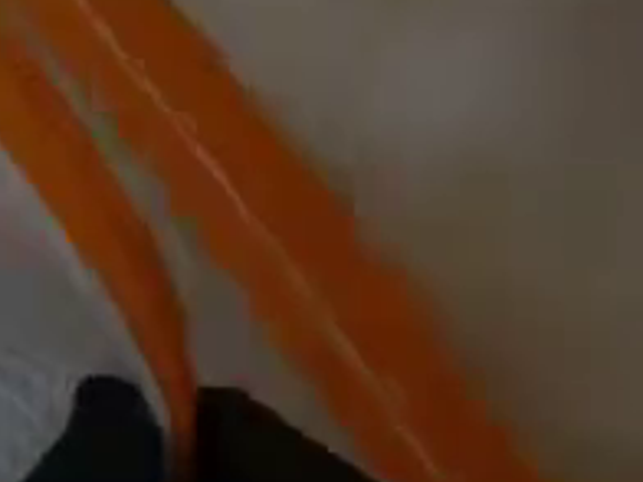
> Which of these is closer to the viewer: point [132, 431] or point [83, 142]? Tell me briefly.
It's point [132, 431].
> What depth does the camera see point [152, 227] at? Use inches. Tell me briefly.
Roughly 6.1 inches from the viewpoint.
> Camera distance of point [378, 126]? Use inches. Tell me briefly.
That's 6.1 inches.
